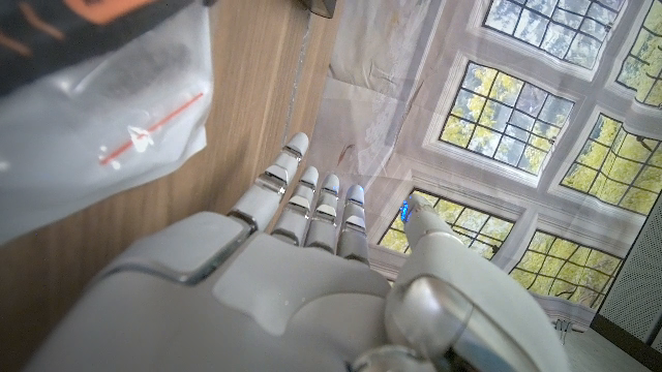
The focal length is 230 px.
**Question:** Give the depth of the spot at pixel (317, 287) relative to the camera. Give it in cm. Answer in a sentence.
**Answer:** The spot at pixel (317, 287) has a depth from the camera of 6.5 centimetres.

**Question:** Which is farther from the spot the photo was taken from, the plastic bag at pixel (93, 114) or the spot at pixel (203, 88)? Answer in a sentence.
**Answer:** Of the plastic bag at pixel (93, 114) and the spot at pixel (203, 88), the more distant from the viewpoint is the spot at pixel (203, 88).

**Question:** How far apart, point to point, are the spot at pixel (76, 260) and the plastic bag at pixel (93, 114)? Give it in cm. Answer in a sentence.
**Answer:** Measured point to point, the spot at pixel (76, 260) and the plastic bag at pixel (93, 114) are 4.8 centimetres apart.

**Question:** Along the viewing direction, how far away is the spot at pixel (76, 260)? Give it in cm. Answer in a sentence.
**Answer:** Looking through the camera, the spot at pixel (76, 260) is about 7.8 centimetres away.

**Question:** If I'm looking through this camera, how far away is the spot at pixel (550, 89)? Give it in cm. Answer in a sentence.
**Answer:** The estimated depth of the spot at pixel (550, 89) from the camera is 51.2 centimetres.

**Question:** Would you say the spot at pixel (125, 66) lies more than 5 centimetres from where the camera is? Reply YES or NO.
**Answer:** YES

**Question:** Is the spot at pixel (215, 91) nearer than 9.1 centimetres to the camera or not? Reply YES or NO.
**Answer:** NO

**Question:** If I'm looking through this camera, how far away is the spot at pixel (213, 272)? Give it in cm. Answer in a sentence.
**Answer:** Looking through the camera, the spot at pixel (213, 272) is about 6.3 centimetres away.

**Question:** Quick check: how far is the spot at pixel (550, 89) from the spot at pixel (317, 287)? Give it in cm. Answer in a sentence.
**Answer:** The actual distance between the spot at pixel (550, 89) and the spot at pixel (317, 287) is close to 70.3 centimetres.

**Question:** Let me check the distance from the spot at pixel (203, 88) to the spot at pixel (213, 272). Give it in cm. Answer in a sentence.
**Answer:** distance from the spot at pixel (203, 88) to the spot at pixel (213, 272) is roughly 8.4 centimetres

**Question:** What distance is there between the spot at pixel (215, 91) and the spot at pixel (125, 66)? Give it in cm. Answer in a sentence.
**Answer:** The actual distance between the spot at pixel (215, 91) and the spot at pixel (125, 66) is close to 6.2 centimetres.

